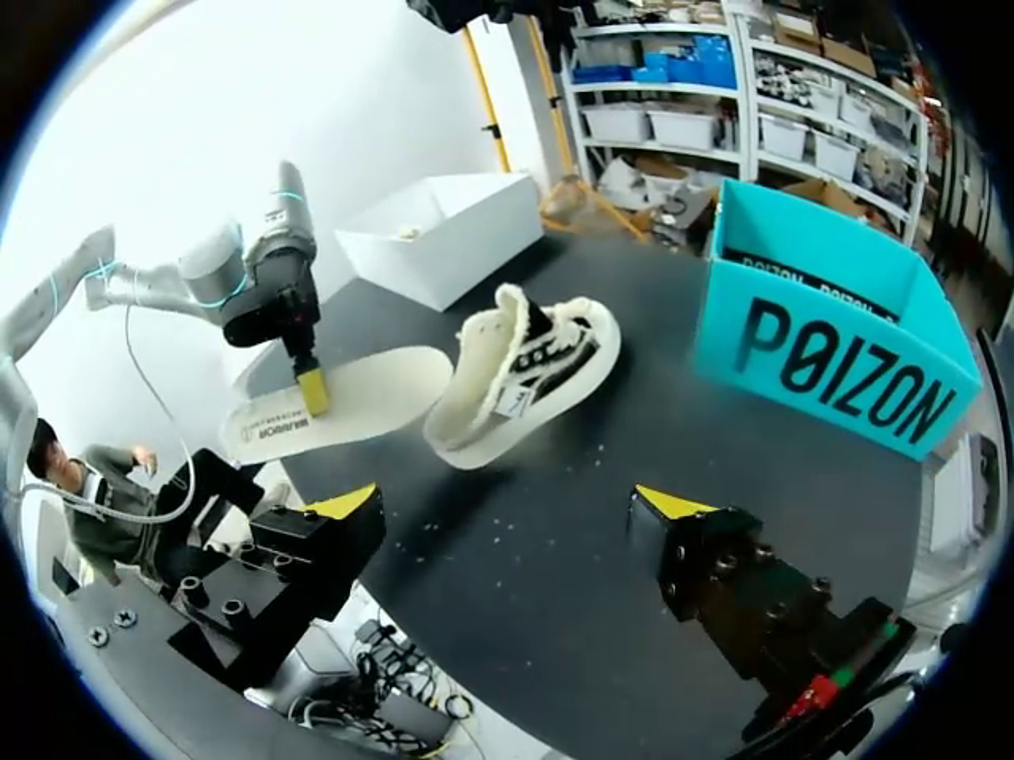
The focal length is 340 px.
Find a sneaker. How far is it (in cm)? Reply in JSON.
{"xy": [528, 372], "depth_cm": 32.2}
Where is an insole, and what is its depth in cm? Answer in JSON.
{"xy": [357, 393], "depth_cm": 28.8}
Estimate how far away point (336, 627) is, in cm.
77.9
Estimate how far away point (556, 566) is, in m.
0.261
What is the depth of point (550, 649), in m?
0.209
